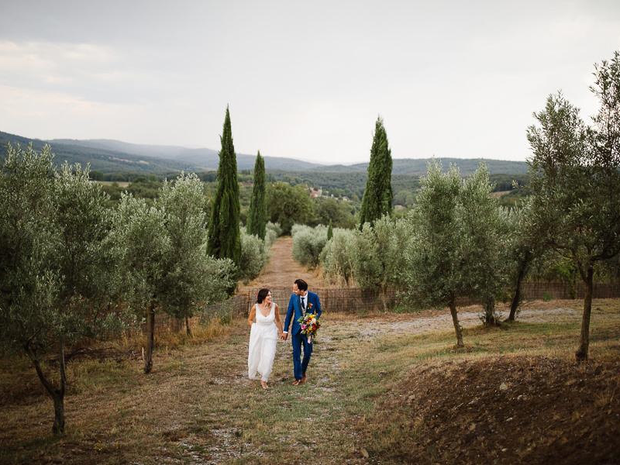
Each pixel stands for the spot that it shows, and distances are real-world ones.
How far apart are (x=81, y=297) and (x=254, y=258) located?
23.1m

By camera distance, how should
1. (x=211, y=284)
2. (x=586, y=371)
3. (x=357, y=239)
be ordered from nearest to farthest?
(x=586, y=371)
(x=211, y=284)
(x=357, y=239)

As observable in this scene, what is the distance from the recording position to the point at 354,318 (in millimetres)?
19191

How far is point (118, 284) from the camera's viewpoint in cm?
704

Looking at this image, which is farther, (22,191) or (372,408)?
(372,408)

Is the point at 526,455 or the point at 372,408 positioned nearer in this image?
the point at 526,455

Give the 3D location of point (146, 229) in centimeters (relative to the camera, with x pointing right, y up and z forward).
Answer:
(-403, 8, 951)

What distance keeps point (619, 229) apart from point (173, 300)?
9.58 m

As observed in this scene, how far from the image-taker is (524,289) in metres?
23.0

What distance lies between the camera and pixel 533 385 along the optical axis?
5.92m

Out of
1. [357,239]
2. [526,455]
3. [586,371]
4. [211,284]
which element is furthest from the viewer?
[357,239]

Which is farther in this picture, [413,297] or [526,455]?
[413,297]

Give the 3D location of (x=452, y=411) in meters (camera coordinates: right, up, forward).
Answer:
(2.31, -2.89, 6.26)

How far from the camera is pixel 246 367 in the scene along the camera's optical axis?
10574mm

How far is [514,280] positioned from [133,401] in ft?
45.8

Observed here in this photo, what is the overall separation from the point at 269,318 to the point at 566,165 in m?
6.73

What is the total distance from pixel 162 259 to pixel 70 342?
3.66 m

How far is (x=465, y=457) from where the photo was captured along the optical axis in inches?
198

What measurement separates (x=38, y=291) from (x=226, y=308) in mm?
11704

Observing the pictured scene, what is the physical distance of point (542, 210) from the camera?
23.5 feet

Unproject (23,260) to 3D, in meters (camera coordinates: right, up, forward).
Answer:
(-4.26, -0.41, 5.76)

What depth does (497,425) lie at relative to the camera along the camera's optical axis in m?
5.42

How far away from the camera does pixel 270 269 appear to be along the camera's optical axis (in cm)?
4037
